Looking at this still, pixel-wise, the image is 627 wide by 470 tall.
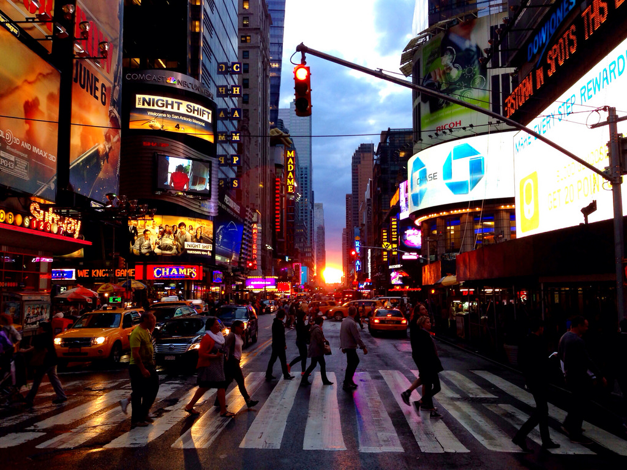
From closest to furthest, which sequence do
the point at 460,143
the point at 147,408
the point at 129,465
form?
1. the point at 129,465
2. the point at 147,408
3. the point at 460,143

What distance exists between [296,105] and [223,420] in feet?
19.7

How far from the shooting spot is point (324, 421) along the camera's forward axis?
8.98 metres

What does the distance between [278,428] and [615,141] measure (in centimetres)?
981

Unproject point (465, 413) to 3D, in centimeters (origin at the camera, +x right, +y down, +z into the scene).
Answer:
(287, 338, 973)

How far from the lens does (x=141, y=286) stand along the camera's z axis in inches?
1393

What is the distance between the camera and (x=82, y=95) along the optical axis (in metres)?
27.0

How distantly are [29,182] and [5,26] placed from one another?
5846 millimetres

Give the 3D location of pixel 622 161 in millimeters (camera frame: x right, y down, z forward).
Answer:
(7055, -1671, 11727)

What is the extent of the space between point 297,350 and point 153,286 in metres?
32.9

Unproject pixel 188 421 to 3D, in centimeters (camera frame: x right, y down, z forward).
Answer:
(-219, 326, 897)

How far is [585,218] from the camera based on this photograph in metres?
14.8

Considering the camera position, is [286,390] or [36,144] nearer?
[286,390]

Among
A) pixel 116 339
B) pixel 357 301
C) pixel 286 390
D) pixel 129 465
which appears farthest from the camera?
pixel 357 301

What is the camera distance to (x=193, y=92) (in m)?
53.2

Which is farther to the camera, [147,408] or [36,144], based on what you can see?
[36,144]

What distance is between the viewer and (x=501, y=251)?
63.1 ft

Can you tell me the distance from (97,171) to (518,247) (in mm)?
22580

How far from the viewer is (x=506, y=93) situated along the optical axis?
55.0 meters

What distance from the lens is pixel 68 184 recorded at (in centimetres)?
2631

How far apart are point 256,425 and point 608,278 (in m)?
11.4

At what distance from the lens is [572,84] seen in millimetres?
19656
